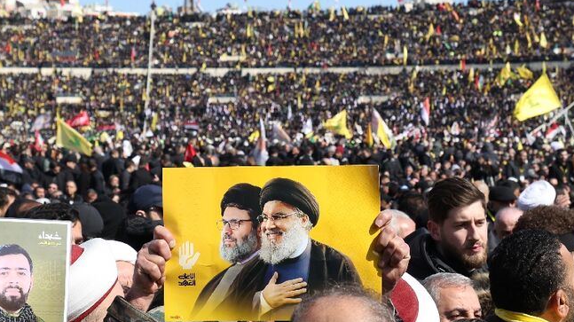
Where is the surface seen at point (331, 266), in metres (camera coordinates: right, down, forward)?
(0.14, 0.33, 3.05)

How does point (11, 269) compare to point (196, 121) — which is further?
point (196, 121)

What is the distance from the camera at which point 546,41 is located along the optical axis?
57.8 metres

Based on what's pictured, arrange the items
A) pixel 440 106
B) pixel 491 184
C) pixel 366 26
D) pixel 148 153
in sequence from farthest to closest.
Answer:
pixel 366 26 > pixel 440 106 > pixel 148 153 > pixel 491 184

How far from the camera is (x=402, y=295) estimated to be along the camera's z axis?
13.0 ft

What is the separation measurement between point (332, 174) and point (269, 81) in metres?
60.5

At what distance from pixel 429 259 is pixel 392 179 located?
433 inches

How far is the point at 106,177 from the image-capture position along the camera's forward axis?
55.9 ft

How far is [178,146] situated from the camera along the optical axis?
2269cm

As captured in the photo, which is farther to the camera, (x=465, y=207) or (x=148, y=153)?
(x=148, y=153)

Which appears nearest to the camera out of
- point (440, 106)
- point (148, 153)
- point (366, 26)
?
point (148, 153)

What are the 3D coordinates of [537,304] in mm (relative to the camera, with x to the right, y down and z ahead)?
(894, 514, 3526)

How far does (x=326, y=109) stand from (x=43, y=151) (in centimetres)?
3258

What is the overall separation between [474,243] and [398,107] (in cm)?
5007

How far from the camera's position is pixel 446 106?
168ft

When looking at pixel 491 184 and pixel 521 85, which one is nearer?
pixel 491 184

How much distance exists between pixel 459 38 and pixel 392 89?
6.06 metres

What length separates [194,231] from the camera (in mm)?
3073

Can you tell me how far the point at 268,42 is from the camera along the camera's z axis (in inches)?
2676

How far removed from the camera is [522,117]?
20.6 meters

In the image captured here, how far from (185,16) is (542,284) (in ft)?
228

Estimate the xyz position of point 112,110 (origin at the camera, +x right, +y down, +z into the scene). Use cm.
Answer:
(-1092, -316, 6166)

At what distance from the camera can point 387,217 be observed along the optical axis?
10.2 feet
